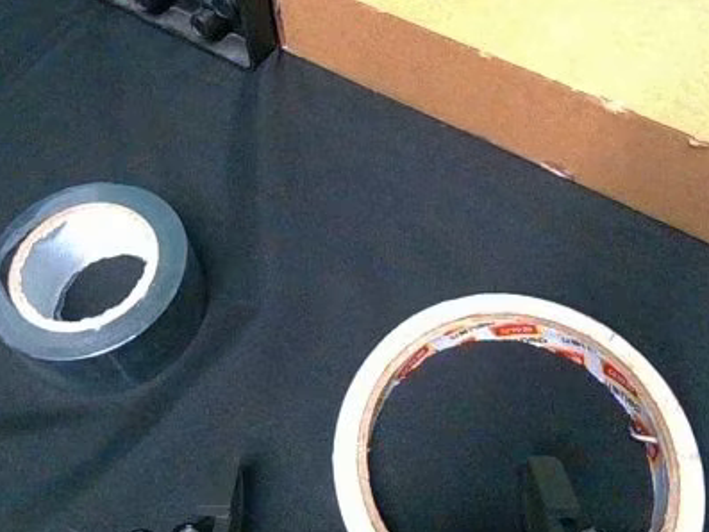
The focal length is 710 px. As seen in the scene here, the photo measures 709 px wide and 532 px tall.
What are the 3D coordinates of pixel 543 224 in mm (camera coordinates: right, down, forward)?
(60, -13, 222)

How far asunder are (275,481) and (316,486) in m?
0.011

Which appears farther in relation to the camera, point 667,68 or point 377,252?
point 667,68

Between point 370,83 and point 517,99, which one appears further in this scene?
point 370,83

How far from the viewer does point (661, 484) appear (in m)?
0.174

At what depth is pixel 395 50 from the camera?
0.776 feet

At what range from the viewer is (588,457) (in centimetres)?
18.3

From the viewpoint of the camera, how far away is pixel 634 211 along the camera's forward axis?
8.75 inches

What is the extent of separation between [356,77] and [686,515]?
17.7cm

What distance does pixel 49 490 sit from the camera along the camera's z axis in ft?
0.616

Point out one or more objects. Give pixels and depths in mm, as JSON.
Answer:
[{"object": "white tape", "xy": [520, 457], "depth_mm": 184}]

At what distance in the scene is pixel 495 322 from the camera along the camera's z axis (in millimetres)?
199

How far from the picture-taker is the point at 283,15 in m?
0.259

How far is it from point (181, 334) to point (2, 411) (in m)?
0.055

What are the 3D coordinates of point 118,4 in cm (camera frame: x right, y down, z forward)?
(-9.7, -10.8, 28.9)

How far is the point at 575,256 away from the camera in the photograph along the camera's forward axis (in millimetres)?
215

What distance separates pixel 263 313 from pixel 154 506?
62mm

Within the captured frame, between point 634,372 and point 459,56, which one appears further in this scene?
point 459,56
